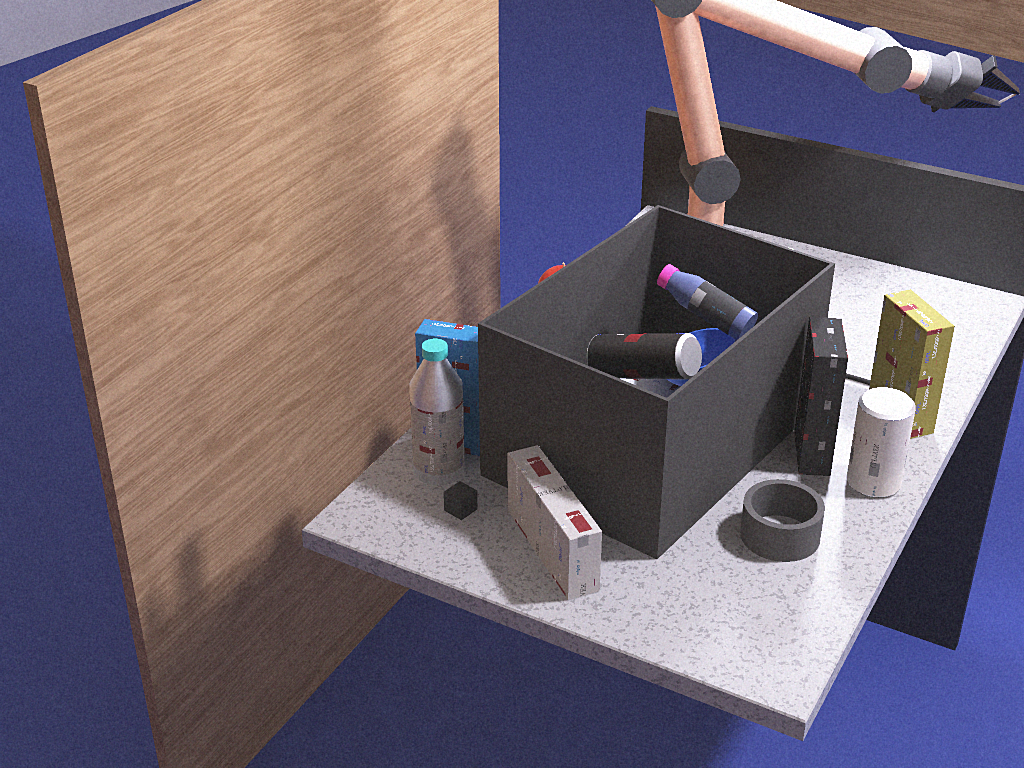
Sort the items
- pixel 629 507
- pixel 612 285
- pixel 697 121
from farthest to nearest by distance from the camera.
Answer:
pixel 697 121 > pixel 612 285 > pixel 629 507

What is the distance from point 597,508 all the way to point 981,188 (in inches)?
32.87

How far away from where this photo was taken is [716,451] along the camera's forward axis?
1701 mm

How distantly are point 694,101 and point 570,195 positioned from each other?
1962mm

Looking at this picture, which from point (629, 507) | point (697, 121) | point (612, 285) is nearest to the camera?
point (629, 507)

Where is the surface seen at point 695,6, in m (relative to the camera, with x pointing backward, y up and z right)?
(-1.985, 0.514, 0.250)

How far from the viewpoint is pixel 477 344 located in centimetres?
174.3

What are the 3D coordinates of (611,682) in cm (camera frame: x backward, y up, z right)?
(-249.1, -51.0, 17.0)

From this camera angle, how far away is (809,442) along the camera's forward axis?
5.824ft

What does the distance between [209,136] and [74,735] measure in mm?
1106

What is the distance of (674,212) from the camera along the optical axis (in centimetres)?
191.3

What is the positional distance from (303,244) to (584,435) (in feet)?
2.047

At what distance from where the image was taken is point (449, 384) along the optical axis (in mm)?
1720

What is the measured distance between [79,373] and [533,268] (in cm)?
113.8

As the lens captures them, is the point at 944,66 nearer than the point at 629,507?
No

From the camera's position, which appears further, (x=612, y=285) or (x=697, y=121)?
(x=697, y=121)

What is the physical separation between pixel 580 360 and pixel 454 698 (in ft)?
2.680

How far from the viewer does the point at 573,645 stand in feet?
5.187

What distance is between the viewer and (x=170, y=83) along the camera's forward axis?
1.736 meters

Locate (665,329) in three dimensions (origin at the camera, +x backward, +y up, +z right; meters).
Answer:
(-2.015, 0.075, 0.212)

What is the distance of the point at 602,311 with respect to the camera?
1.900 meters

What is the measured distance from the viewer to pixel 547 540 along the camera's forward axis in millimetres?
1633
